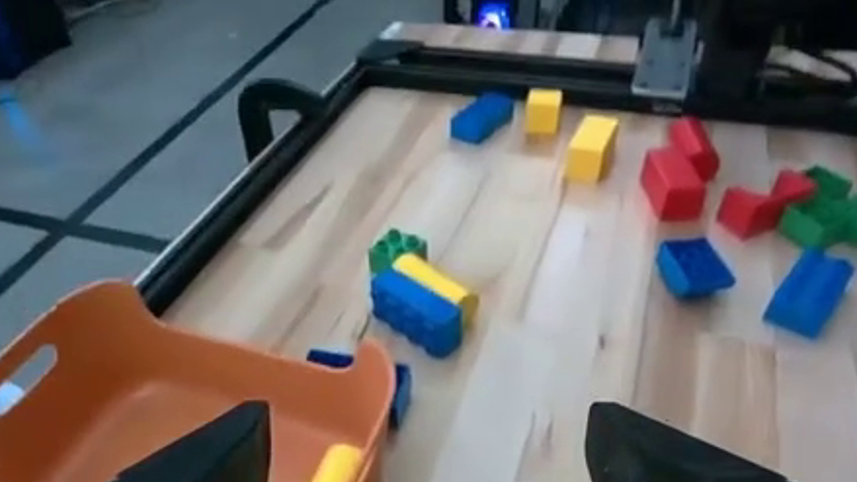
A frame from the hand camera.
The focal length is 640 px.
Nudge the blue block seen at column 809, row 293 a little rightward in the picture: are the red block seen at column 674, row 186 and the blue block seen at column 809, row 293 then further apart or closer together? Further apart.
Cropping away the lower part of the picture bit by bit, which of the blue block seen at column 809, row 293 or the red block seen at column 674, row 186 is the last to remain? The red block.
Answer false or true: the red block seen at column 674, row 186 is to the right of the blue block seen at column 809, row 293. False.
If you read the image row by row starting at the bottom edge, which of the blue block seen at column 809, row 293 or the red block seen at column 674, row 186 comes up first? The blue block.
